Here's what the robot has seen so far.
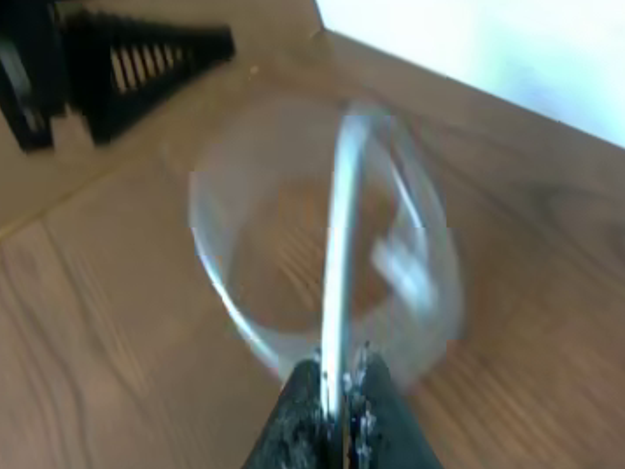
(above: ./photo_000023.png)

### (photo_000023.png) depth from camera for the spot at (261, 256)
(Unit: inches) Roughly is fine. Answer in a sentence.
The camera's distance to the spot at (261, 256) comes out to 25 in.

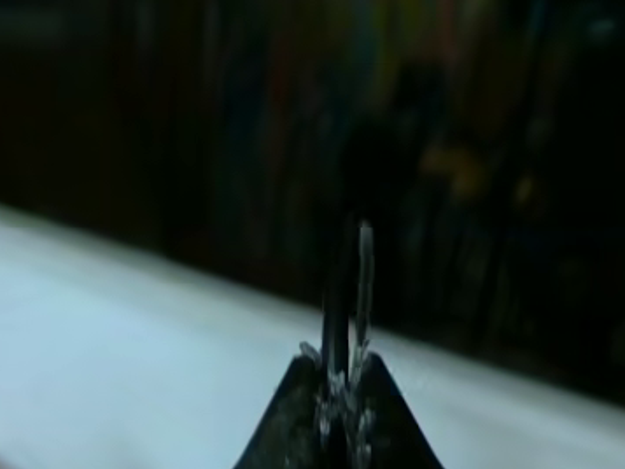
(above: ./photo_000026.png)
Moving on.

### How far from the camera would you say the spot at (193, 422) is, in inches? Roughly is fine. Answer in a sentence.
The photo places the spot at (193, 422) at a depth of 26 in.

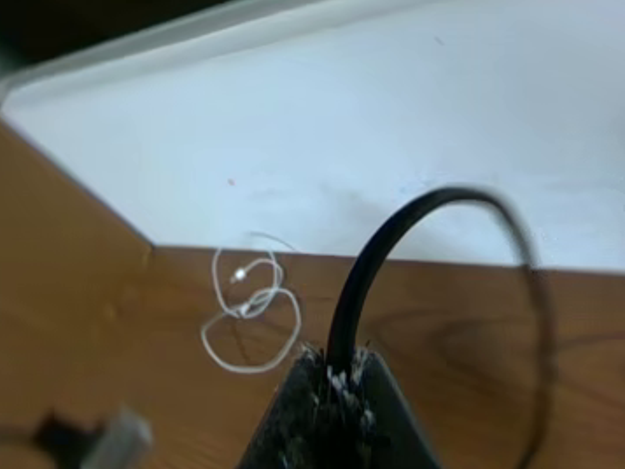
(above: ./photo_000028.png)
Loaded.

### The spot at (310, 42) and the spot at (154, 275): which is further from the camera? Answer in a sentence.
From the camera's viewpoint, the farther of the spot at (310, 42) and the spot at (154, 275) is the spot at (154, 275).

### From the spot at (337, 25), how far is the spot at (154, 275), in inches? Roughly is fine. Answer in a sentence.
The Euclidean distance from the spot at (337, 25) to the spot at (154, 275) measures 27 in.

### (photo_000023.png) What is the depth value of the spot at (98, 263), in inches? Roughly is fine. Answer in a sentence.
By my estimate, the spot at (98, 263) is 28 in from the camera.

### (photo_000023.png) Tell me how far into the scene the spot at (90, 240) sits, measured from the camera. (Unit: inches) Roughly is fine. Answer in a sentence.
Relative to the camera, the spot at (90, 240) sits at a depth of 30 in.

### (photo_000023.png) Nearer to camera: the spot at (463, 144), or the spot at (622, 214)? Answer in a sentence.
The spot at (463, 144) and the spot at (622, 214) differ in depth, and the closer of them is the spot at (622, 214).

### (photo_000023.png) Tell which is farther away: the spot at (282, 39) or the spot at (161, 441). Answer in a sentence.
Comparing the spot at (282, 39) with the spot at (161, 441), the object at greater depth is the spot at (282, 39).

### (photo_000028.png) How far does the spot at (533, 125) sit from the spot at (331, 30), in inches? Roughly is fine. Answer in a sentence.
The real-world distance between the spot at (331, 30) and the spot at (533, 125) is approximately 7 in.

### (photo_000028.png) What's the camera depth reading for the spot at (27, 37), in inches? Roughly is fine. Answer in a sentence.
The z-distance from the camera to the spot at (27, 37) is 32 in.

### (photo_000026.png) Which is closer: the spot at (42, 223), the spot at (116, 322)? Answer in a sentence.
Comparing the spot at (42, 223) and the spot at (116, 322), the smaller distance from the camera belongs to the spot at (116, 322).

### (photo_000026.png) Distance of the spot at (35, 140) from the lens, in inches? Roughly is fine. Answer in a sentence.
The spot at (35, 140) sits 34 in from the camera.

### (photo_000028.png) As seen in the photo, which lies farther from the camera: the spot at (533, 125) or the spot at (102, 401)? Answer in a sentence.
Comparing how far the spot at (533, 125) and the spot at (102, 401) are from the camera, the farther is the spot at (102, 401).

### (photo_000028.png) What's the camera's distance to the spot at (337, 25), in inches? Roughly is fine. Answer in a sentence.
Along the camera's viewing axis, the spot at (337, 25) is 18 in out.

